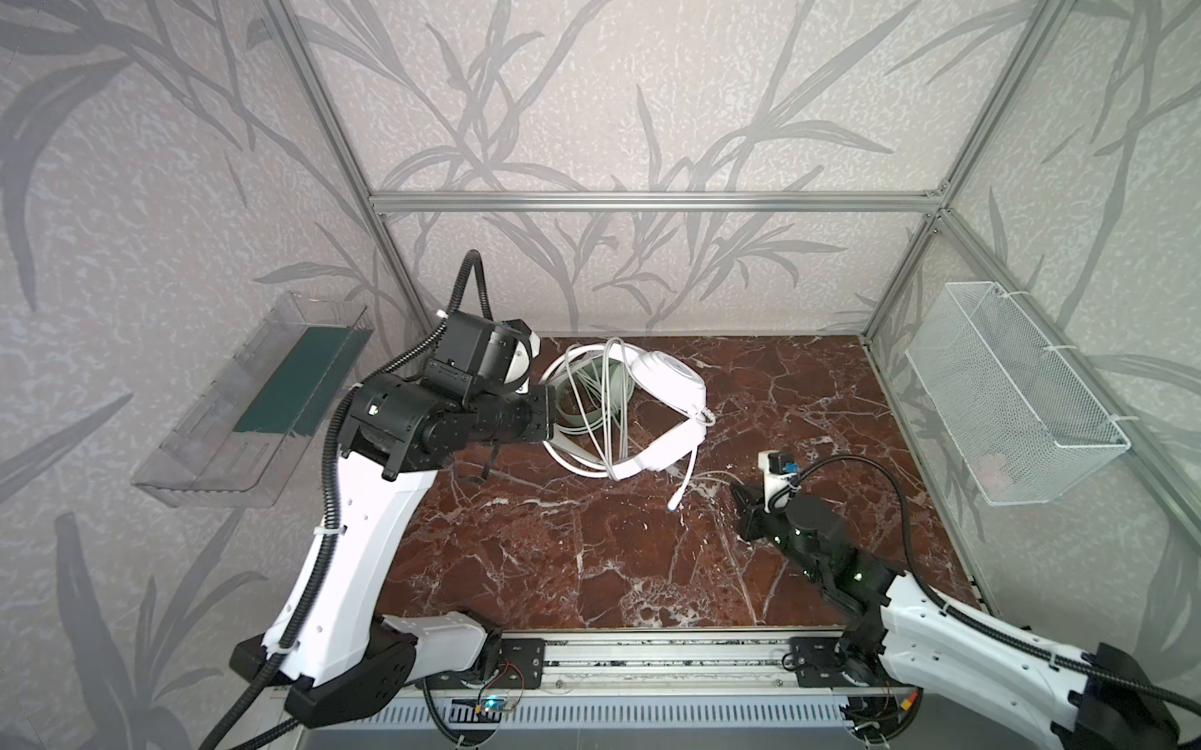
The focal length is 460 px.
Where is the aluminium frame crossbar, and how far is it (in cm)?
(897, 201), 96.5 cm
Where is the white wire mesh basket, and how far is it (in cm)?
(1038, 445), 62.5 cm
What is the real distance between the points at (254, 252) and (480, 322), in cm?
53.3
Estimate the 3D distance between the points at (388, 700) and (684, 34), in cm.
98.6
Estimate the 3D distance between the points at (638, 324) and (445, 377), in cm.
86.5
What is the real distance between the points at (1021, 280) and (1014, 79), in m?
0.339
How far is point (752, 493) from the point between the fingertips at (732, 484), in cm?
7.4
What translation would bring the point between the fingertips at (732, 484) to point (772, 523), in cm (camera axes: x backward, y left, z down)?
11.2, -3.5, 3.2
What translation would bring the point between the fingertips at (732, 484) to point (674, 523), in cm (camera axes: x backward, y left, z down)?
-9.7, 9.4, 10.0
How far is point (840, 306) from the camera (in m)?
1.220
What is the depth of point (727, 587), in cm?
83.6
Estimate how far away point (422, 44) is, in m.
0.765
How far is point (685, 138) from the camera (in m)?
0.894
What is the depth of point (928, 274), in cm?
105.5
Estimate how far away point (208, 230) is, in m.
0.623
